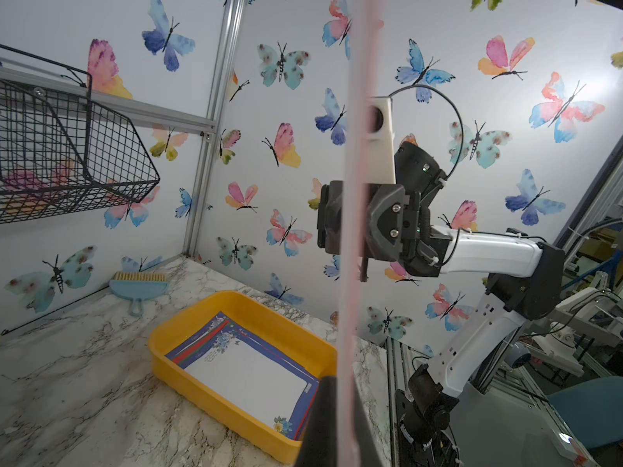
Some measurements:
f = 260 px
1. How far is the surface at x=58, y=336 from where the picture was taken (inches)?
20.2 in
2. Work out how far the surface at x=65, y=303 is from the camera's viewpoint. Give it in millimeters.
591 mm
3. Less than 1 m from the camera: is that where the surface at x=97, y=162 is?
Yes
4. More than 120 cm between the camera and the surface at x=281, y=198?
No
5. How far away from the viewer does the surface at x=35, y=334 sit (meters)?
0.504 m
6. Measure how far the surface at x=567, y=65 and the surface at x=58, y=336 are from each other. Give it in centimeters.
118.1 cm
